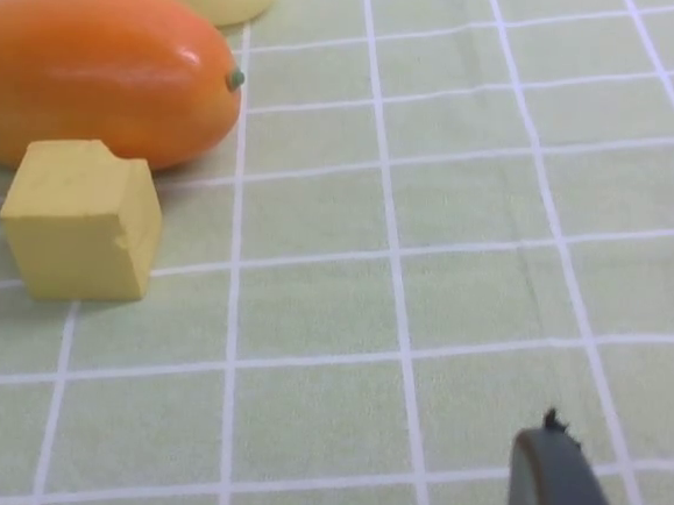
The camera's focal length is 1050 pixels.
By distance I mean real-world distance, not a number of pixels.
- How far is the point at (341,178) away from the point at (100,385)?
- 4 inches
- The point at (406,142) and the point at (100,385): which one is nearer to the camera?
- the point at (100,385)
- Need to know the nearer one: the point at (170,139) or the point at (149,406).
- the point at (149,406)
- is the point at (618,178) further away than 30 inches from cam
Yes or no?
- no
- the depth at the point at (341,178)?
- 13 inches
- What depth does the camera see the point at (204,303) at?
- 12 inches
